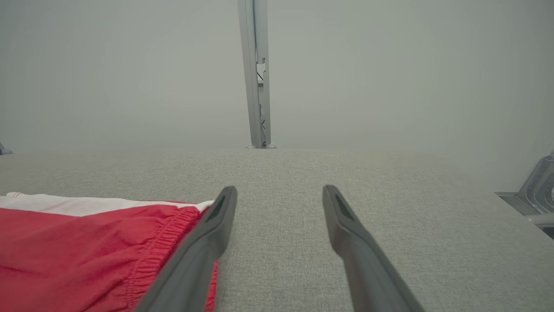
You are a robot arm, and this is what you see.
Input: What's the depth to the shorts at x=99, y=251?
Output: 16.1 cm, roughly.
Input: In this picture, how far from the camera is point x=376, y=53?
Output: That's 56.8 cm.
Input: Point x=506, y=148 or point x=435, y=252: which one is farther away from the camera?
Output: That would be point x=506, y=148.
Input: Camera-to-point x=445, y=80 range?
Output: 58.7 cm or so.
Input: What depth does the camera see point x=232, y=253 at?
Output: 20.5 cm, roughly.
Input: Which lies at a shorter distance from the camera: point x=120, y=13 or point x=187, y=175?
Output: That's point x=187, y=175.
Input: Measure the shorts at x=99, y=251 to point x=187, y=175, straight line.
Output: About 17.1 cm apart.
